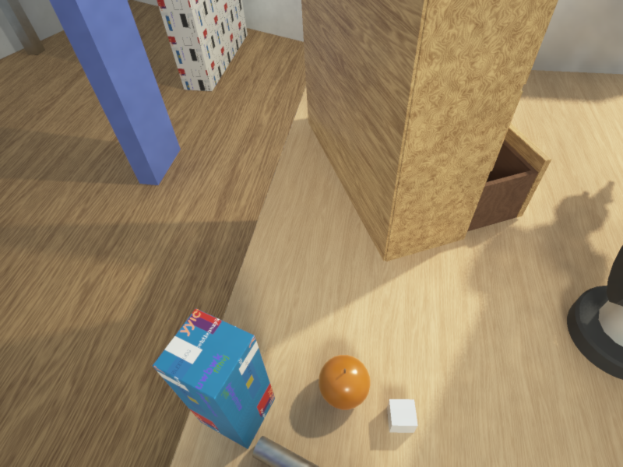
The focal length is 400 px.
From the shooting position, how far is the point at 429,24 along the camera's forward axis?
1.322ft

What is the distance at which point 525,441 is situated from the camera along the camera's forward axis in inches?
20.18

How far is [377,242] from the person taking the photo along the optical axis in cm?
71.0

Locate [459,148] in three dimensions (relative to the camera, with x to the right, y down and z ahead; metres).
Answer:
(0.201, -0.116, 0.549)

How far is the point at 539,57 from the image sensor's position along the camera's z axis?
3.508ft

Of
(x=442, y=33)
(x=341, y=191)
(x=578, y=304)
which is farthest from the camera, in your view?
(x=341, y=191)

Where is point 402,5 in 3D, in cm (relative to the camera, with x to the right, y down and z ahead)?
(9.6, -24.0, 42.7)

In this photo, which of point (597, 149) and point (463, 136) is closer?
point (463, 136)

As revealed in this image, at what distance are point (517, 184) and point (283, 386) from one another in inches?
19.44

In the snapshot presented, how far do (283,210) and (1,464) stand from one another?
1.167 meters

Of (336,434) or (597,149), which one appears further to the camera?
(597,149)

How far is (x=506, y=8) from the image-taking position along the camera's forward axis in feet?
1.365

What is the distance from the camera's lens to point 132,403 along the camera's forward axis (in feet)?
4.157

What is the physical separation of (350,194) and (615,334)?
0.466 metres

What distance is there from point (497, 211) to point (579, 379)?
0.289 meters

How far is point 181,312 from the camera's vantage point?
1.471 meters

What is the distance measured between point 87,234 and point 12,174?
0.675 meters

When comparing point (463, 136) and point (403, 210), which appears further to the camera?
point (403, 210)

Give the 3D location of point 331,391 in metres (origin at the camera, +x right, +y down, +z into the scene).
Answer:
(0.025, 0.199, 0.512)

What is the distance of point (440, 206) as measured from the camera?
633mm

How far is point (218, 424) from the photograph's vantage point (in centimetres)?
48.1

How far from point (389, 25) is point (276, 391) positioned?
491mm

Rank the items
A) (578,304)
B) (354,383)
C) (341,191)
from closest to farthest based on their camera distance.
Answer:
(354,383) → (578,304) → (341,191)
